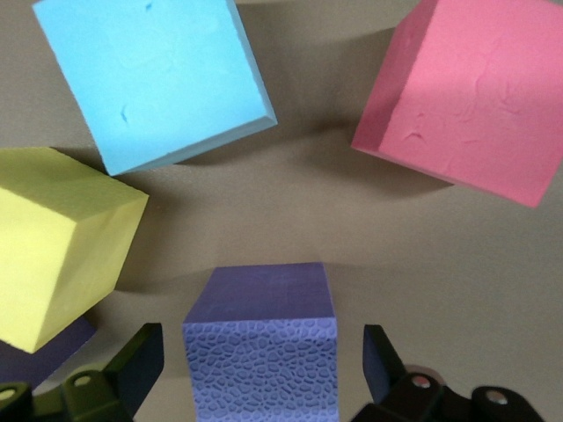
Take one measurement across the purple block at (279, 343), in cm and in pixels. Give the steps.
Physical span ≈ 5.8 cm
Edge pixels: (186, 345), (335, 342)
Apparent span = √((335 - 186)² + (345 - 342)²) = 149 px
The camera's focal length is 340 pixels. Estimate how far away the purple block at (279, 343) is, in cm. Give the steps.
Depth = focal length · physical span / apparent span = 340 · 5.8 / 149 = 13.2 cm
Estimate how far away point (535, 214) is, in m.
0.18
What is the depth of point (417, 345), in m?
0.20
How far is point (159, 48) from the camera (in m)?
0.11
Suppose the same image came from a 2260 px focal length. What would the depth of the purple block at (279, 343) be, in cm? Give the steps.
Depth = focal length · physical span / apparent span = 2260 · 5.8 / 149 = 88.0 cm
